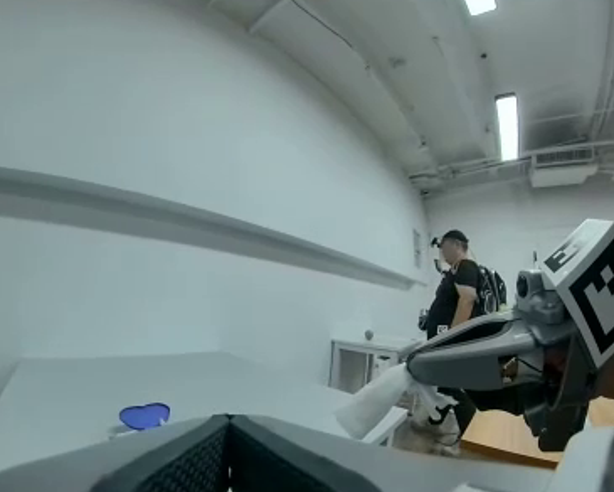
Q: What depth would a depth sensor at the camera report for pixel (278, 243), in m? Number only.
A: 1.68
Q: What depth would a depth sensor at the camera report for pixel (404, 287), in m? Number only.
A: 3.66
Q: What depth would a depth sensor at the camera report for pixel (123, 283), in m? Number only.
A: 0.87
